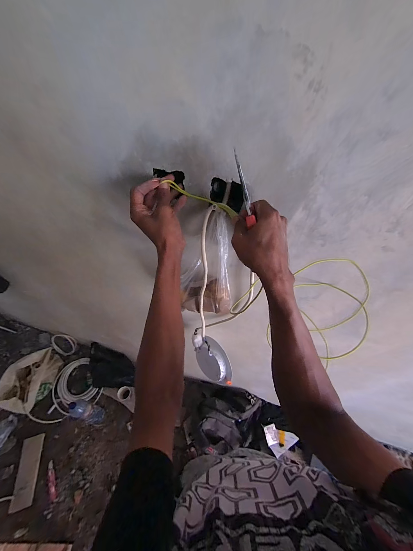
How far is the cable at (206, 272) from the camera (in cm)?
48.1
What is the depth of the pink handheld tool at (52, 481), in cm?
107.2
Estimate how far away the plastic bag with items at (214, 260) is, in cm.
46.8
